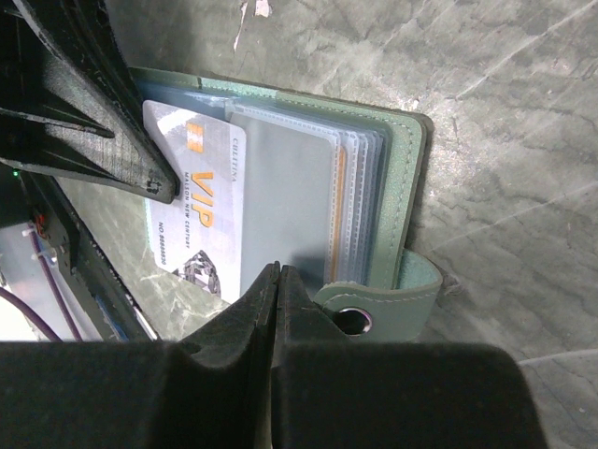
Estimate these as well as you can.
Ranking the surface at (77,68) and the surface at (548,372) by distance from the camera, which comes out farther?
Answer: The surface at (77,68).
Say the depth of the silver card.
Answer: 177 mm.
